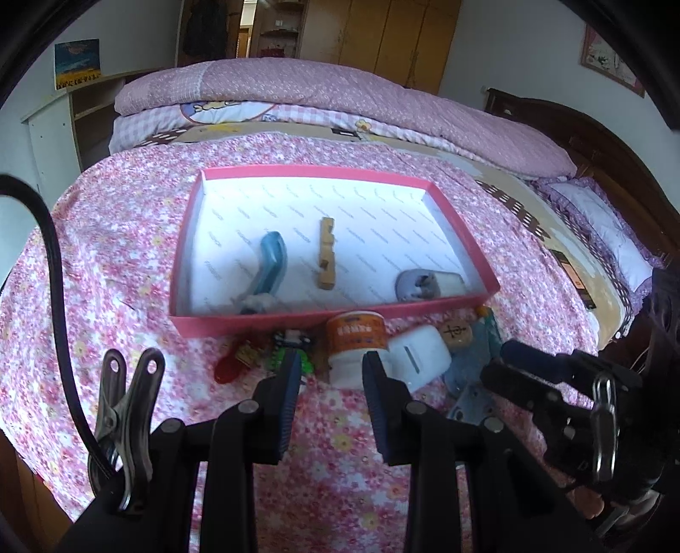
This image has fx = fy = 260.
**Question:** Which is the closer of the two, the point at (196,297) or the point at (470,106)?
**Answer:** The point at (196,297).

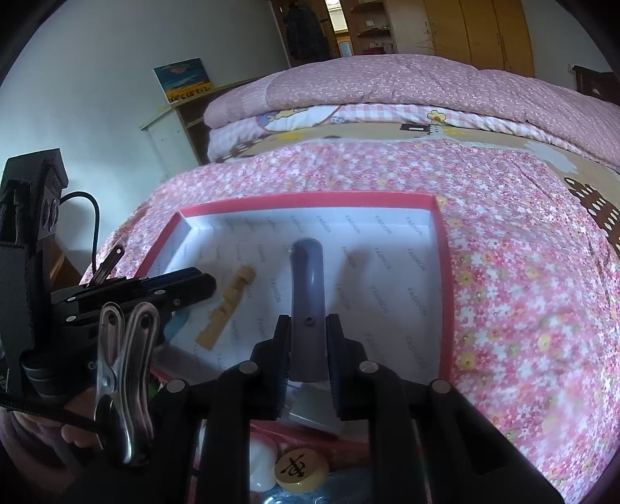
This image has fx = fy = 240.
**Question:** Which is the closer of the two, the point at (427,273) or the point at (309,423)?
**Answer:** The point at (309,423).

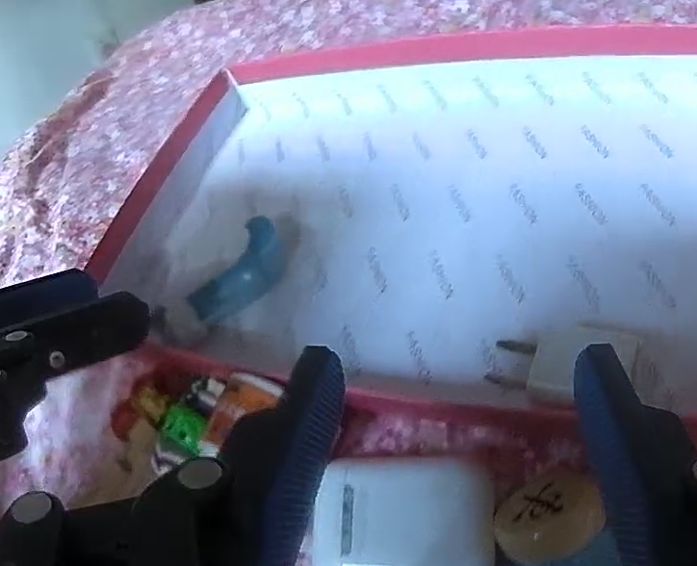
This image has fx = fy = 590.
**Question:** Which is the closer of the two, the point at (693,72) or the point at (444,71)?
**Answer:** The point at (693,72).

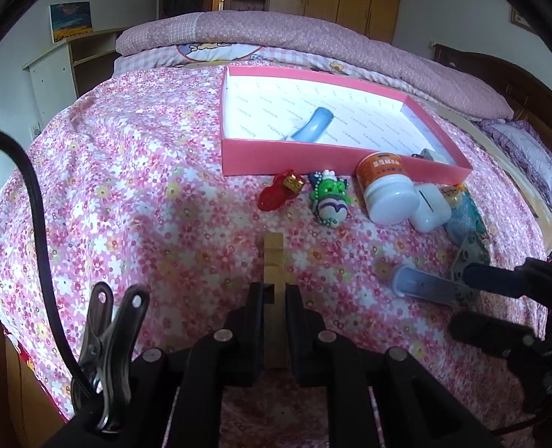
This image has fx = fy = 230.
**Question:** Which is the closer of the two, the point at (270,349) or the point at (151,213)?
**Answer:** The point at (270,349).

